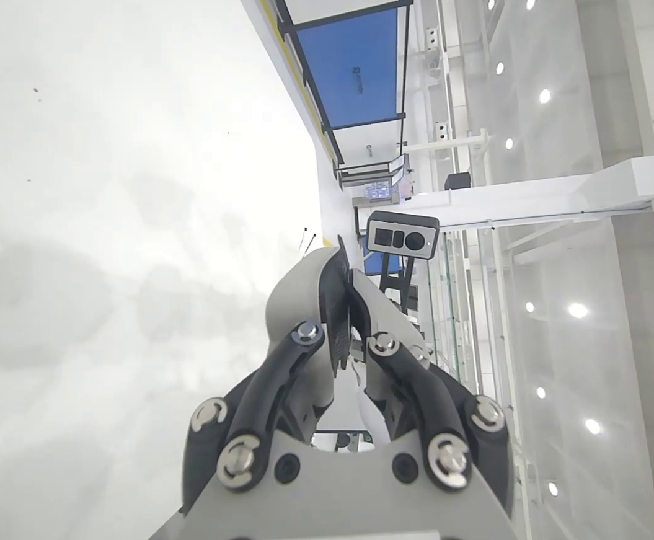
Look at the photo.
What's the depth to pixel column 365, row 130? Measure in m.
Around 2.57 m.

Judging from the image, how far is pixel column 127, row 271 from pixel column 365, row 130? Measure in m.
It's about 2.77 m.

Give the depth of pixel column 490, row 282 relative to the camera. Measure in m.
Roughly 4.51 m from the viewpoint.

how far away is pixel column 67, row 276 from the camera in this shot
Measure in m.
Approximately 0.17 m.

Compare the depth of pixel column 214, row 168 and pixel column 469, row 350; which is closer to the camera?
Pixel column 214, row 168 is in front.

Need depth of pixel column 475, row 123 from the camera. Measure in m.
Maybe 4.34 m.

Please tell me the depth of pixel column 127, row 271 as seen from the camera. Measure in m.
About 0.20 m.

